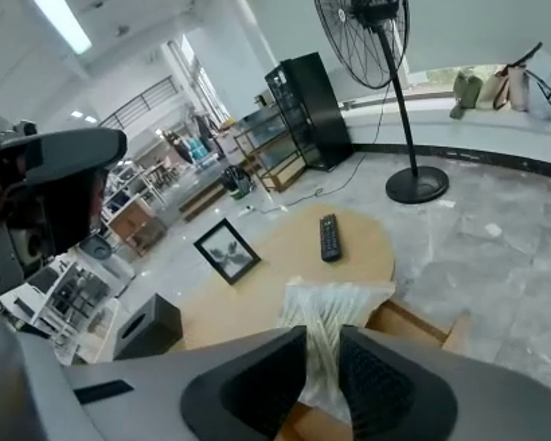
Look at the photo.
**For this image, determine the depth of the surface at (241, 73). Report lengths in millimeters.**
2900

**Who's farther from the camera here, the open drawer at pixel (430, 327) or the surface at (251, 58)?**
surface at (251, 58)

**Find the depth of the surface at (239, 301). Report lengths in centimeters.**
50.7

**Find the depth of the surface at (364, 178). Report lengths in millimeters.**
1514

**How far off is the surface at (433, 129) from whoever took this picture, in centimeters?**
109.0

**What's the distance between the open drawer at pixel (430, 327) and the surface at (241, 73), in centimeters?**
376.7

